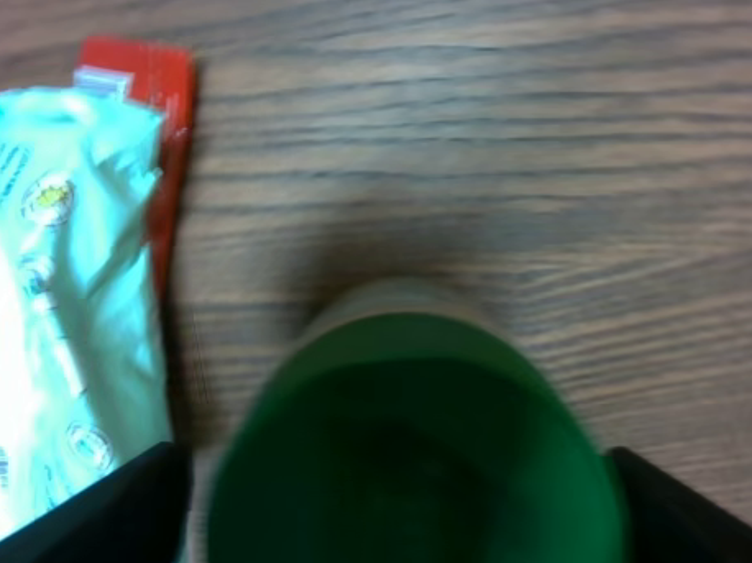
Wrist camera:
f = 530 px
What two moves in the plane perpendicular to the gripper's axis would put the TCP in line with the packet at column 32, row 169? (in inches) The gripper should go 3.2 in to the left and 1.7 in up.
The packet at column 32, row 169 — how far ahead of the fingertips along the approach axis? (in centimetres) 4.3 cm.
